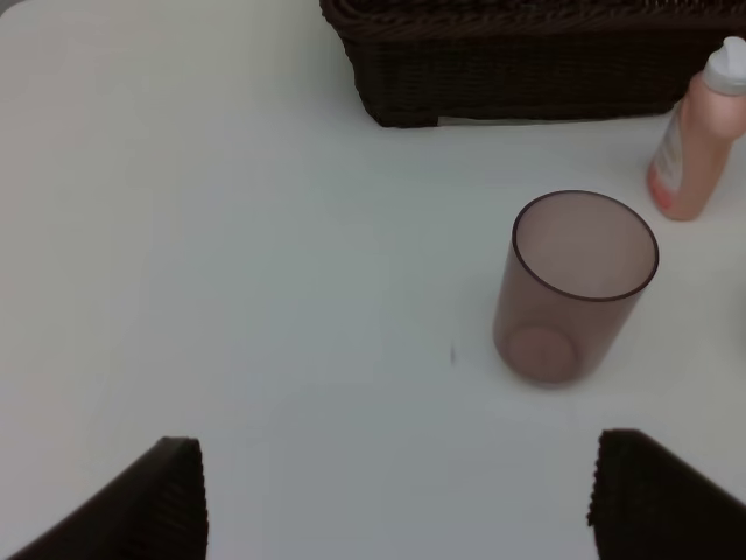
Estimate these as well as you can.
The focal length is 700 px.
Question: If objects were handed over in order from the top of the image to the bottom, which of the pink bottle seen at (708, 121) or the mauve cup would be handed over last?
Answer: The mauve cup.

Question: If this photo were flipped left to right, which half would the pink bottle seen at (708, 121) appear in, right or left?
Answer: Left.

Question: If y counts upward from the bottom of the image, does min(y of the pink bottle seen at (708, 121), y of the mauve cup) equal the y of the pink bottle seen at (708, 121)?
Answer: No.

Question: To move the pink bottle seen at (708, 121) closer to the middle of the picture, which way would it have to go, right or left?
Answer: Left.

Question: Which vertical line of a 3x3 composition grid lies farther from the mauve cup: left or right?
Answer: Left.

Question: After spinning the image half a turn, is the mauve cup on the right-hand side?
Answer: No.

